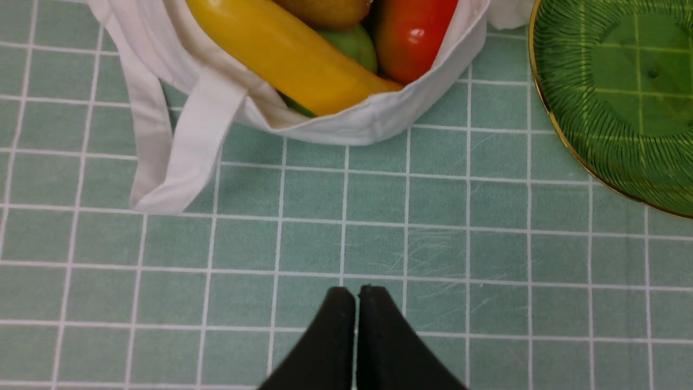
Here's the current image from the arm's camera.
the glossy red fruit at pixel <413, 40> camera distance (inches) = 12.1
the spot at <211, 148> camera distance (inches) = 9.9
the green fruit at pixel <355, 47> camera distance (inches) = 11.8
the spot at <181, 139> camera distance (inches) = 10.0
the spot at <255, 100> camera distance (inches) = 10.6
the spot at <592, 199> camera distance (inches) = 15.2
